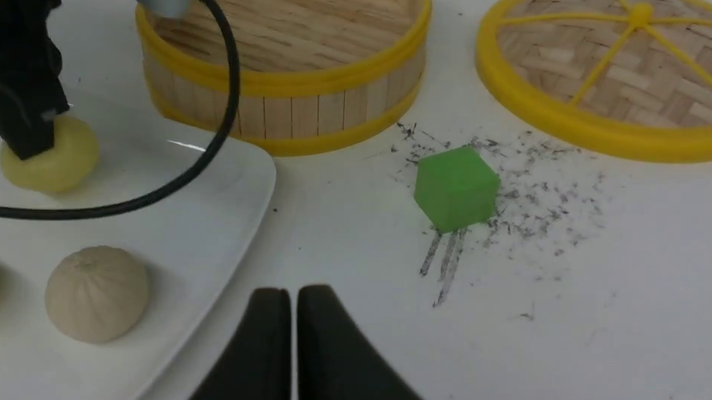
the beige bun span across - 0.055 meters
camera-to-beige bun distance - 0.349 meters
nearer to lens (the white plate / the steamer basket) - the white plate
